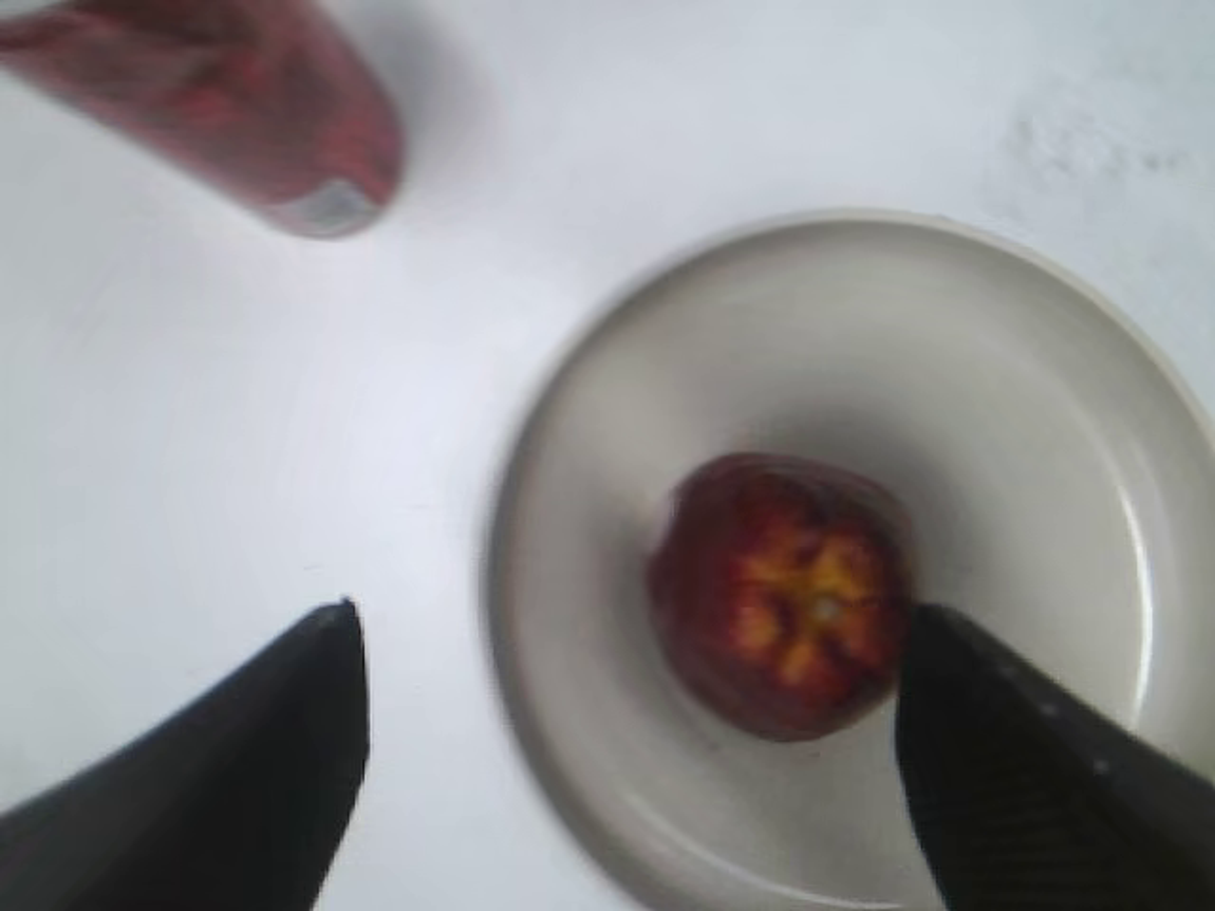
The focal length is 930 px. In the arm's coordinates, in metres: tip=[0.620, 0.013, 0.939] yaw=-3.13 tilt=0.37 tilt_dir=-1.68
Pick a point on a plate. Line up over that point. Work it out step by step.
Plate: at (914, 352)
Going straight down, the gripper lands at: (597, 542)
Error right in the picture ≈ 0.092 m
Error up in the picture ≈ 0.057 m
Picture right, in the arm's axes = (cos(yaw), sin(yaw)) = (cos(-3.13), sin(-3.13)) = (-1.000, -0.012)
Picture up, in the arm's axes = (-sin(yaw), cos(yaw)) = (0.012, -1.000)
Move = error right × picture right + error up × picture up = 0.092 × (-1.000, -0.012) + 0.057 × (0.012, -1.000) = (-0.091, -0.058) m
New position = tip + move = (0.620, 0.013) + (-0.091, -0.058) = (0.529, -0.045) m
Length of the move = √((-0.091)² + (-0.058)²) = 0.108 m
Lined up before moving (within 0.02 m)? 0.108 ≥ 0.02, so no
